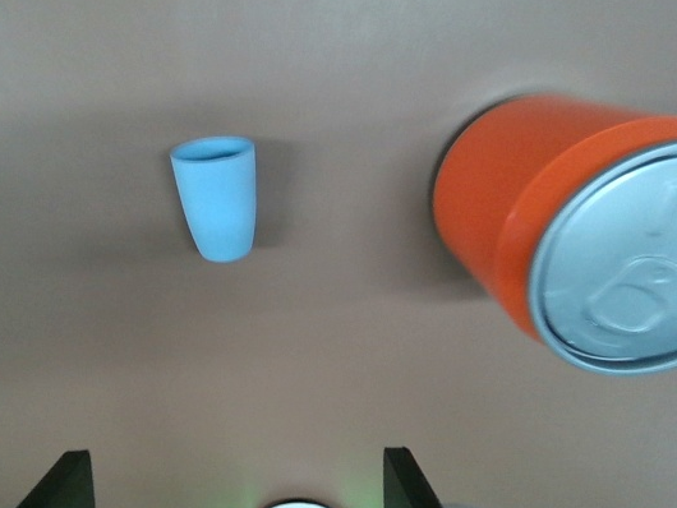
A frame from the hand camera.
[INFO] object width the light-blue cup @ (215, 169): 3 inches
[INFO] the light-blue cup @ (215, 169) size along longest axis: 5 inches
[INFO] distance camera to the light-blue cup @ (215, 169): 17 inches
